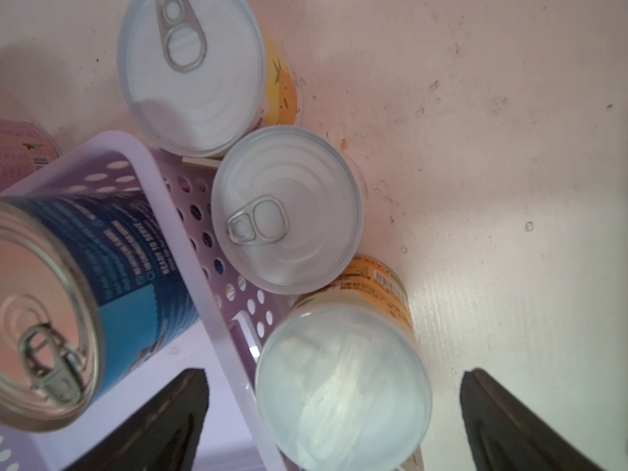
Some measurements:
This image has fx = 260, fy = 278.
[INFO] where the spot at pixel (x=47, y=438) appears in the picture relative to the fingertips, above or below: below
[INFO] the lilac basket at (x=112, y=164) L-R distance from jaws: 110 millimetres to the left
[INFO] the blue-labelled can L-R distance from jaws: 91 millimetres to the left
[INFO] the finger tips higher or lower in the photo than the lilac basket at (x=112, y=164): lower
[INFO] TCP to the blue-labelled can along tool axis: 10 millimetres
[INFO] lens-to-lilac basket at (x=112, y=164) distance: 126 millimetres
